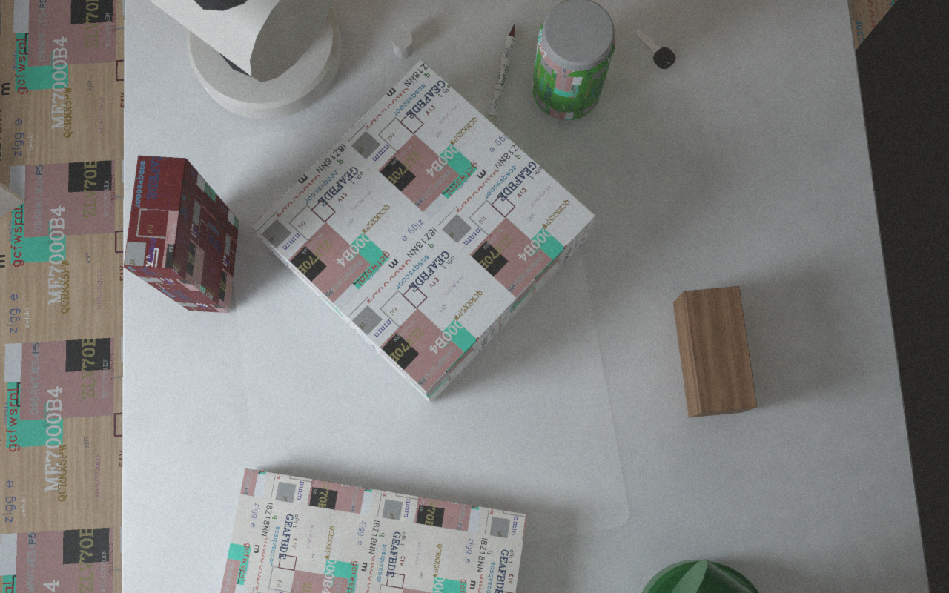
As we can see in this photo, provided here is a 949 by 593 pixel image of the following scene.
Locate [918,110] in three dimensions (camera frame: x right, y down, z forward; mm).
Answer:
(497, -208, 1181)

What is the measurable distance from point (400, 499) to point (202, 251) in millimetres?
263

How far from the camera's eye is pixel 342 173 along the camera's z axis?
2.935 feet

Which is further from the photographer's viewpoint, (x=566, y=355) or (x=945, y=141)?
(x=945, y=141)

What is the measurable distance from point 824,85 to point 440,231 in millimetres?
404

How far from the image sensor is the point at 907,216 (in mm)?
1229

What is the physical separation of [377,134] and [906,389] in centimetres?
74.0

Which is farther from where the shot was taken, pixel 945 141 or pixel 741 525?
pixel 945 141

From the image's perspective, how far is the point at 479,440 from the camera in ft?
3.067

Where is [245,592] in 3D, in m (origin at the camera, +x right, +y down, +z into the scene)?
(-0.190, 0.246, 0.876)

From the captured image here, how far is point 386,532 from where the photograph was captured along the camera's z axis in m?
0.885

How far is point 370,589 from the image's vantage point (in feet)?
2.875

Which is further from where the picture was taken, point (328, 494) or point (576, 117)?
point (576, 117)

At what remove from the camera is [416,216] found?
0.887m

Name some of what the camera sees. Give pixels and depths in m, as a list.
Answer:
- cap [402, 44]: 0.983 m
- jar [572, 58]: 0.867 m

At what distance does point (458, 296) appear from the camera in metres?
0.874

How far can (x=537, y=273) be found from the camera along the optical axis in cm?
87.7

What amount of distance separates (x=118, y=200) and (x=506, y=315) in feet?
3.507
